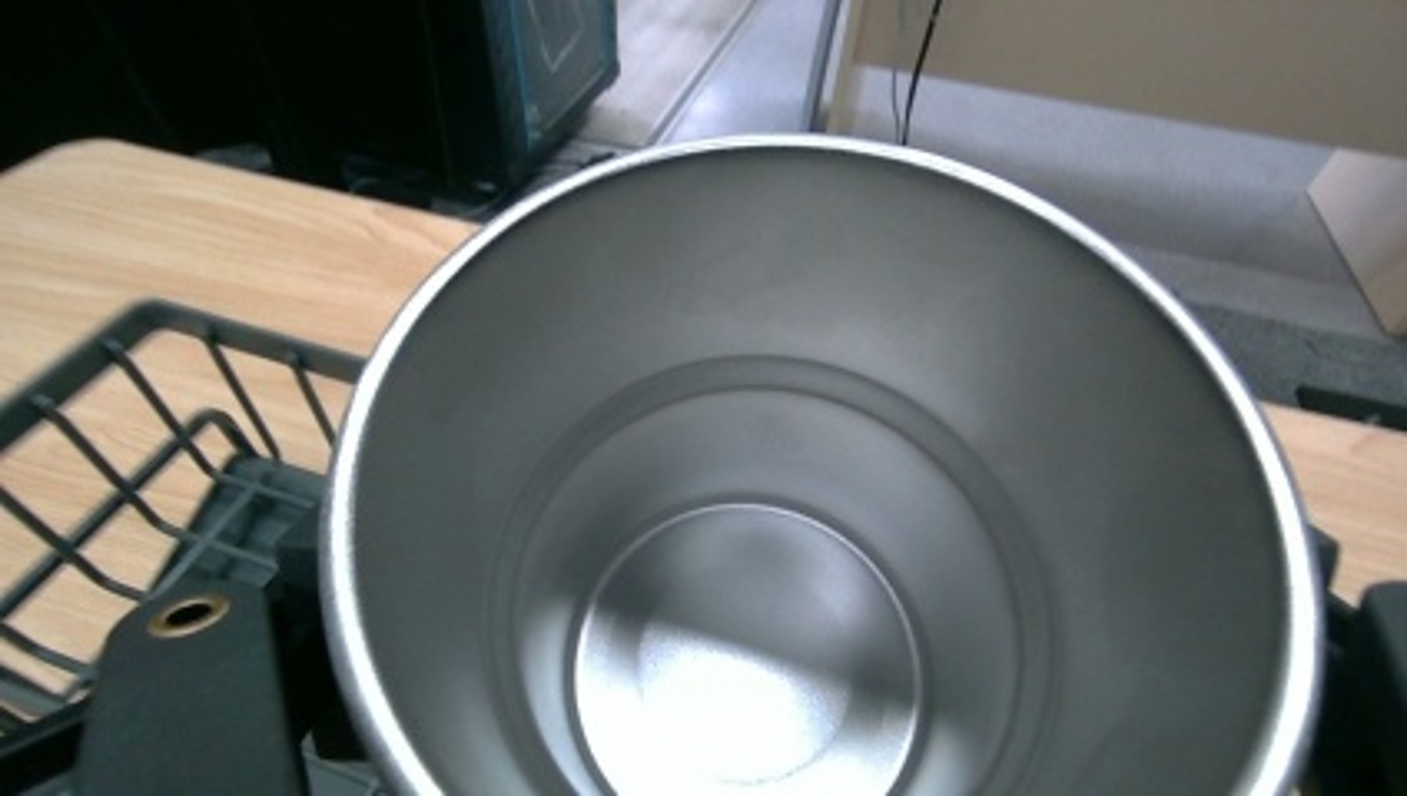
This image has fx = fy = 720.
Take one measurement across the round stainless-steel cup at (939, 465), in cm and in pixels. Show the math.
Real size ≈ 7.1 cm
Endpoints: (333, 465), (1285, 465)
Size in pixels = 1285 - 333 = 952 px
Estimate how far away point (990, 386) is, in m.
0.082
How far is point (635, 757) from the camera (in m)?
0.110
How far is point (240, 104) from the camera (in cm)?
129.7
